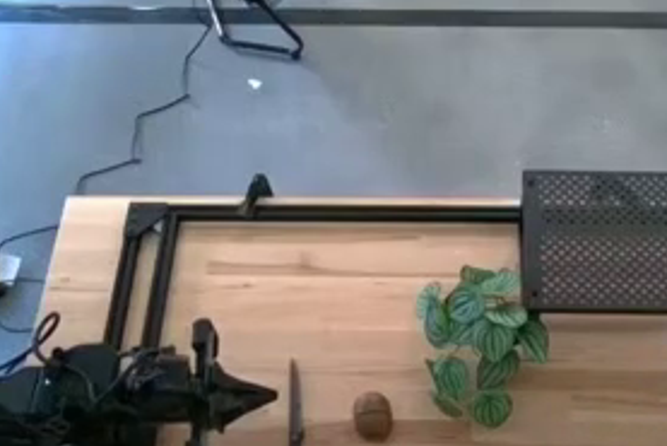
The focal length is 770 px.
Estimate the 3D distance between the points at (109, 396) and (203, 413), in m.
0.10
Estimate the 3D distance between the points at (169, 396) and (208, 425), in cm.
7.3
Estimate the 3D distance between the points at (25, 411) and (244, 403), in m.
0.24
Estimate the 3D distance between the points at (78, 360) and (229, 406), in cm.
16.6
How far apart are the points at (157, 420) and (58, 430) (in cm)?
10.9
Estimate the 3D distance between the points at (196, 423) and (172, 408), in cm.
3.2
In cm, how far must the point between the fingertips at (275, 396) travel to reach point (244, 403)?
3.7
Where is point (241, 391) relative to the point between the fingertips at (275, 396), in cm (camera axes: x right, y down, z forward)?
-3.6, -0.6, -1.2
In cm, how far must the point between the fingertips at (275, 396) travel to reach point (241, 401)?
3.9
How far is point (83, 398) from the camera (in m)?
0.78
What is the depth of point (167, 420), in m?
0.87
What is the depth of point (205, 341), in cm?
88.6
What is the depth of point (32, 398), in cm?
85.3
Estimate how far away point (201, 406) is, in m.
0.86
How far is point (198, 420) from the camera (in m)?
0.86
